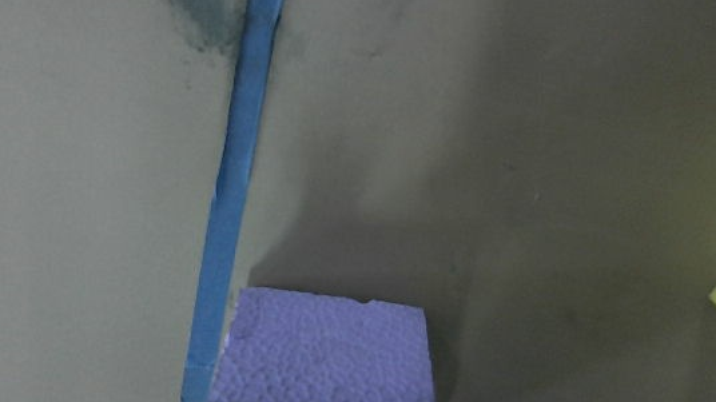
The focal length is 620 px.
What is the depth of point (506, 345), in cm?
20.5
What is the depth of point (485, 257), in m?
0.193
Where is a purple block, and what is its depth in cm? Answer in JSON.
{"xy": [307, 353], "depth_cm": 17.1}
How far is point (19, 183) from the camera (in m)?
0.193
